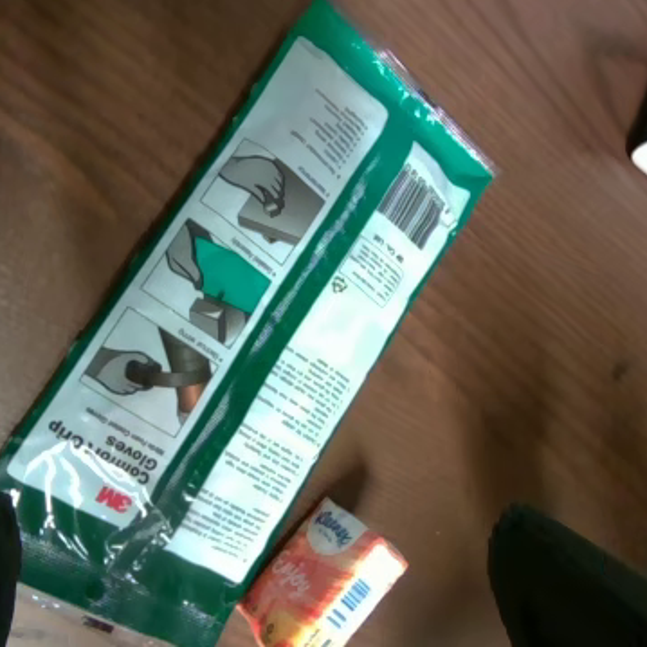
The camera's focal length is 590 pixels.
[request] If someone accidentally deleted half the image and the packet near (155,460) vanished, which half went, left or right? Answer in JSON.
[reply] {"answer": "left"}
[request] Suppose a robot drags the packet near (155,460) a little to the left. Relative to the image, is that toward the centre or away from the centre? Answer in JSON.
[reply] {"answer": "away from the centre"}
